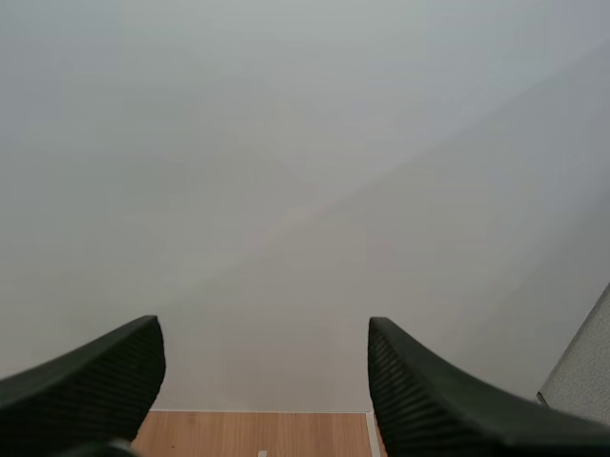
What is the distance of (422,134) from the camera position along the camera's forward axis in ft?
1.10

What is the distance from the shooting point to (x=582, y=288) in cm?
44.9

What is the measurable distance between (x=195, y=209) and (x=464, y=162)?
0.27 m

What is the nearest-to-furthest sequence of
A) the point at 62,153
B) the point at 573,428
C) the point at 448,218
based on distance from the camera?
the point at 573,428 → the point at 62,153 → the point at 448,218

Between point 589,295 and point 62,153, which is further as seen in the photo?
point 589,295

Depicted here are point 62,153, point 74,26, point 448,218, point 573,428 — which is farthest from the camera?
point 448,218

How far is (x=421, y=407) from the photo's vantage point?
7.2 cm

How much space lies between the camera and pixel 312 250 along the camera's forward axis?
1.329ft

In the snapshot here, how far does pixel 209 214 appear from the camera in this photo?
0.38 m

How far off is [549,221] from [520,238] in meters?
0.03

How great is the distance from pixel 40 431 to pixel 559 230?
1.533 feet

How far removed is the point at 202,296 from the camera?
0.44 metres

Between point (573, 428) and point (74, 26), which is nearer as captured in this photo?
point (573, 428)

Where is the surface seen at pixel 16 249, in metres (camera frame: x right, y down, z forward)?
(-0.315, 0.019, 0.396)

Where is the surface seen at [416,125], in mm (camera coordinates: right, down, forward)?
(99, -97, 332)

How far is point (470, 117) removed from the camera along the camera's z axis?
32.9cm

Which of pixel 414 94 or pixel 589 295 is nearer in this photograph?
pixel 414 94

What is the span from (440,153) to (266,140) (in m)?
0.16

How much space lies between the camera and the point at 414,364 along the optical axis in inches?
3.16

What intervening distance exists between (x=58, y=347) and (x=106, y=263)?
0.580 feet

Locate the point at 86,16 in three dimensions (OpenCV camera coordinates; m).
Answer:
(-0.166, -0.163, 0.275)

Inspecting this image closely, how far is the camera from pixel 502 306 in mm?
461

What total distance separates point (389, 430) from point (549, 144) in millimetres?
356
